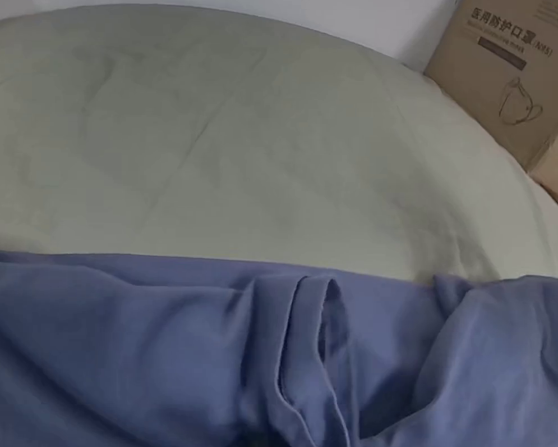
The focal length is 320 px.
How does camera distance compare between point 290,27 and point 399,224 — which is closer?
point 399,224

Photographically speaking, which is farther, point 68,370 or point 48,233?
point 48,233

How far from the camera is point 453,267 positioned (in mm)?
222

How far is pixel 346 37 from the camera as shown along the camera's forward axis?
93.9 cm

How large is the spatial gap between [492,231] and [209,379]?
0.317 m

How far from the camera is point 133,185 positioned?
184mm

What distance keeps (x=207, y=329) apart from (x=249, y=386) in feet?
0.093

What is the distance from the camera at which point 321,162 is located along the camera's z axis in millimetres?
262

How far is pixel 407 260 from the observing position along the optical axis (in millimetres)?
209

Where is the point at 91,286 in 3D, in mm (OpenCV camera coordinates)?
(-79, 23, 117)

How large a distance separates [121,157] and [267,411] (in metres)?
0.183

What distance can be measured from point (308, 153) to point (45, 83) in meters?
0.285

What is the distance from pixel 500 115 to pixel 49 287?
94.0 cm

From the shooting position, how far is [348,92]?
1.430ft

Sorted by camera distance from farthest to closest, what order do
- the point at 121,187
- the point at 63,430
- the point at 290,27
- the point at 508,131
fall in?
1. the point at 290,27
2. the point at 508,131
3. the point at 121,187
4. the point at 63,430

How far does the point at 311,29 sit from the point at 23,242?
0.993 metres

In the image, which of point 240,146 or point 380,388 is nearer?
point 380,388

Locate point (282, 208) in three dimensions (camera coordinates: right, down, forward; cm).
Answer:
(0.3, -1.0, 20.5)

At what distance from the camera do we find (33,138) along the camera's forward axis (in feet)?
0.642

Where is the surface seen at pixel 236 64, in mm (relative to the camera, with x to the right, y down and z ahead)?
(-52, -213, 395)

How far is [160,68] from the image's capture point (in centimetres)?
33.4

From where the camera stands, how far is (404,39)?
950 mm

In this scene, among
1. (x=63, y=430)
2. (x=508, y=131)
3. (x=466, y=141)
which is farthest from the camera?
(x=508, y=131)
